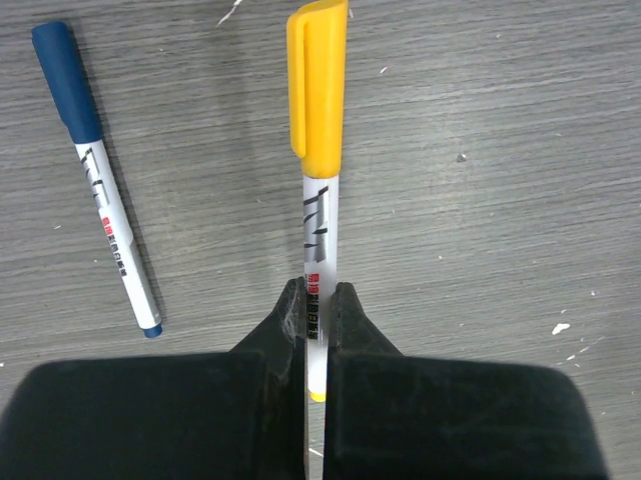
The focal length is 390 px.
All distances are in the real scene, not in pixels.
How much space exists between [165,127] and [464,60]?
12.6 cm

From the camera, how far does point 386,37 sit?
154 millimetres

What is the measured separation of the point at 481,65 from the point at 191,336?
0.627 ft

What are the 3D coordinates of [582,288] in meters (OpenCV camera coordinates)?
(0.148, 0.027, 0.220)

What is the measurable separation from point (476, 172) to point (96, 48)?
16.7cm

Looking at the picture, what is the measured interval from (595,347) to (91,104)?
30.1cm

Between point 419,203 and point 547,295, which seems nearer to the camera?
point 419,203

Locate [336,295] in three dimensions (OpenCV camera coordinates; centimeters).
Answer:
(0.5, 1.7, 12.5)

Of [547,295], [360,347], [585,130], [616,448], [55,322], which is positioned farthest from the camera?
[616,448]

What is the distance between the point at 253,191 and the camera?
6.99 inches

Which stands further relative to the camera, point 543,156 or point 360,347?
point 543,156

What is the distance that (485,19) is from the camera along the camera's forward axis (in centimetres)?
15.4

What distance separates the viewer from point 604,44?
16.2 cm

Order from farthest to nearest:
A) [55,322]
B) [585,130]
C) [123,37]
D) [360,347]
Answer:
[55,322], [585,130], [123,37], [360,347]

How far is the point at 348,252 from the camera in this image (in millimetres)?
196

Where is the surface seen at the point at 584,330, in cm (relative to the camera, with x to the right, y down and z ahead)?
(16.0, 5.4, 23.5)

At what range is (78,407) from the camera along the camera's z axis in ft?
0.111

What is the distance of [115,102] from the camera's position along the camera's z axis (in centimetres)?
15.6

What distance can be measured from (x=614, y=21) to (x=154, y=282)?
0.765ft

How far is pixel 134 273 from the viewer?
0.180m

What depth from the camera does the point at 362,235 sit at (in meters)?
0.192
